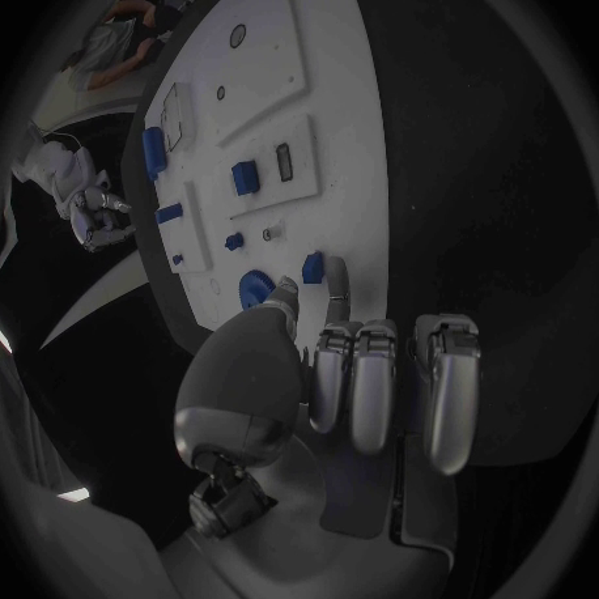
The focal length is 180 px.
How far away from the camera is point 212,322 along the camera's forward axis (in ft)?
1.073

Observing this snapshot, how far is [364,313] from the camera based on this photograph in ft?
0.518

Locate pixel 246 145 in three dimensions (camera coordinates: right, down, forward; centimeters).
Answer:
(-4.8, -11.1, 13.5)

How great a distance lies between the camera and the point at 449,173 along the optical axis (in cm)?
8.4

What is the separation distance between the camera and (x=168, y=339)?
1.225 m

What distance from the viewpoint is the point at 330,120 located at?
0.344ft

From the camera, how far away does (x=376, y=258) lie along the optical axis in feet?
0.434

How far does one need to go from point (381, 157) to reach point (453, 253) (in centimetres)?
7.8

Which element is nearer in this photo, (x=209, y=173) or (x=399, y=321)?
(x=399, y=321)

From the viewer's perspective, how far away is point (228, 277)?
240mm

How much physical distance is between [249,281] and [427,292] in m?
0.179

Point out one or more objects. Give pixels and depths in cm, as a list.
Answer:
- pin [311,267]: 14.1 cm

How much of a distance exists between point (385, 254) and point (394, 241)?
1.1 centimetres

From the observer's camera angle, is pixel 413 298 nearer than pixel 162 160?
Yes

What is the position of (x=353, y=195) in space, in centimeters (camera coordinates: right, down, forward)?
(4.0, -6.2, 12.1)

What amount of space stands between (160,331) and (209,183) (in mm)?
1492

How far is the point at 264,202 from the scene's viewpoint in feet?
0.504
